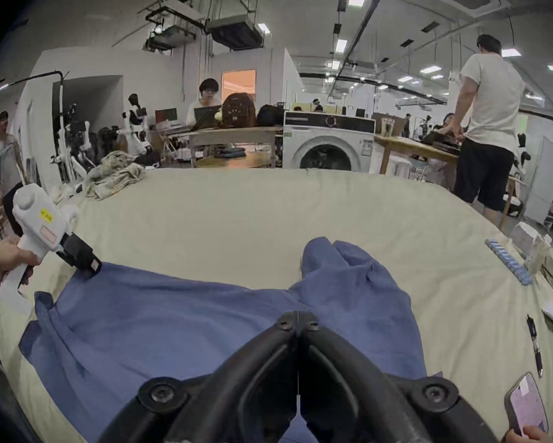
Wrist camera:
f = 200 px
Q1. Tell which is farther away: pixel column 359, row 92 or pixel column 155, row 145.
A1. Pixel column 359, row 92 sits farther back.

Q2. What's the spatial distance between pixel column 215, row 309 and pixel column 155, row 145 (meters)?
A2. Roughly 4.82 m.

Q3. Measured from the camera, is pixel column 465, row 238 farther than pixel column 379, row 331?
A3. Yes.

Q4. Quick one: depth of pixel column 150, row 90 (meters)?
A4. Maybe 3.72 m.

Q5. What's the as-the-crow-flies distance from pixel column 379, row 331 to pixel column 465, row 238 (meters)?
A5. Estimated: 0.44 m.

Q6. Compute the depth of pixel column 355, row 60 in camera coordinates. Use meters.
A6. Roughly 5.46 m from the viewpoint.

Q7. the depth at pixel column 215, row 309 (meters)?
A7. About 0.24 m.

